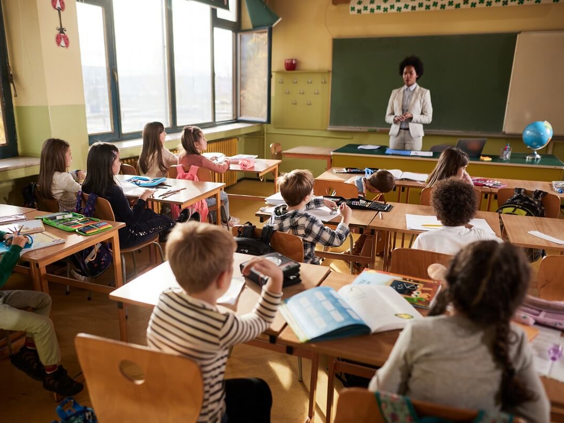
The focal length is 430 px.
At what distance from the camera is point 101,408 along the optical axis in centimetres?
115

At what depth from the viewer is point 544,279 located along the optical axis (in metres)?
1.86

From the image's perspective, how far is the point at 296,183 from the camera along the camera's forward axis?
226 cm

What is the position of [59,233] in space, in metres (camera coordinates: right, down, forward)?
(-1.21, 0.12, 2.32)

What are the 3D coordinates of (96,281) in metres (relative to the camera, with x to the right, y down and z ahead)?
(-1.42, 0.53, 3.26)

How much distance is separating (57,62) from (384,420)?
12.4ft

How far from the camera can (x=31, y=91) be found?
3.55 m

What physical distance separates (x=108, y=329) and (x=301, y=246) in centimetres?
141

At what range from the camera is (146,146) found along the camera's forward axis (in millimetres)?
3977

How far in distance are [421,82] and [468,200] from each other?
4520 mm

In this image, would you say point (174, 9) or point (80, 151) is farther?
point (174, 9)

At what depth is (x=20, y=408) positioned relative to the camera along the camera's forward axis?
1.96 metres

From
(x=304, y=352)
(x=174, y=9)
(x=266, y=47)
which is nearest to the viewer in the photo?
(x=304, y=352)

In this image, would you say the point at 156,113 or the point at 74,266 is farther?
the point at 156,113

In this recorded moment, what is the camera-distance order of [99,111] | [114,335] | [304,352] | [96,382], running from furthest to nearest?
[99,111]
[114,335]
[304,352]
[96,382]

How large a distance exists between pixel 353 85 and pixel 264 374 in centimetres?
499

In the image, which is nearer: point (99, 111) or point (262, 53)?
point (99, 111)

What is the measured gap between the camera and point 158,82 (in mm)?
5230

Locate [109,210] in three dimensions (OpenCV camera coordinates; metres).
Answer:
(-1.09, 0.00, 2.68)

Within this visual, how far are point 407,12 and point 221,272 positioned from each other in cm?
577

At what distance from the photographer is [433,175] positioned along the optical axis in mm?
3147

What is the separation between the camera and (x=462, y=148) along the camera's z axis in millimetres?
4332

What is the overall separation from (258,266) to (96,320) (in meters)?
1.80
